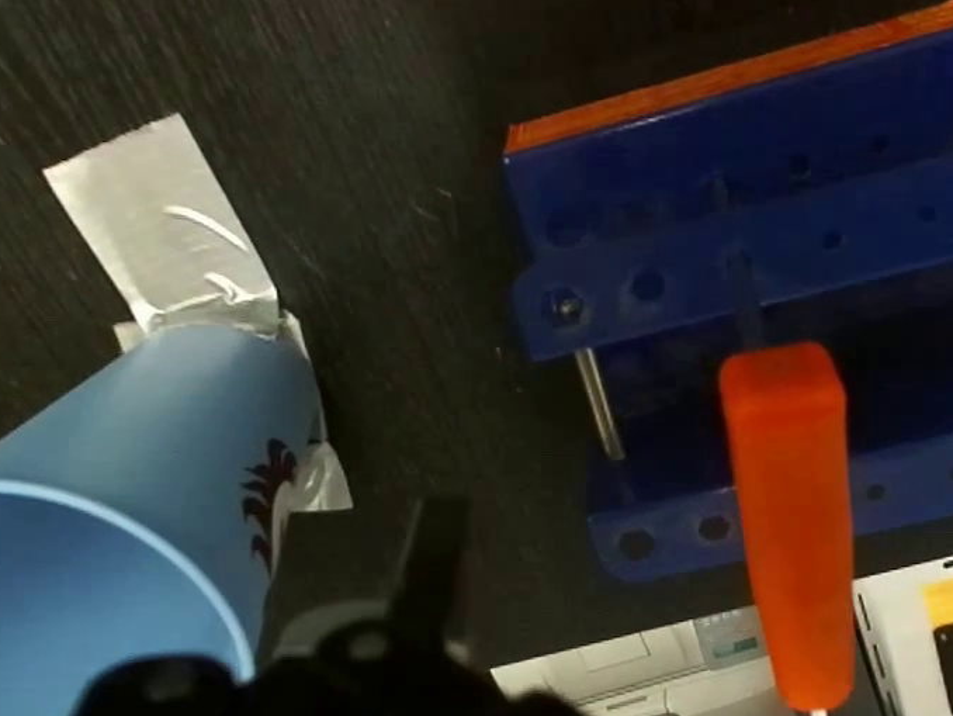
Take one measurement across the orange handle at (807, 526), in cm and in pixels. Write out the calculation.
Actual span ~ 1.6 cm
Edges: (744, 537), (851, 520)
Apparent span = sqrt((851 - 744)**2 + (537 - 520)**2) = 108 px
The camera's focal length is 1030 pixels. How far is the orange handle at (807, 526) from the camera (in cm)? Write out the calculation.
Depth = focal length * actual span / apparent span = 1030 * 1.6 / 108 = 15.3 cm
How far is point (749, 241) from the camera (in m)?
0.209
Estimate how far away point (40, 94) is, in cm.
29.0
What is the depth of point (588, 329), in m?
0.217
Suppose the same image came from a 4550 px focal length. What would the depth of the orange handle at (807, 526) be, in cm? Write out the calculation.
Depth = focal length * actual span / apparent span = 4550 * 1.6 / 108 = 67.4 cm
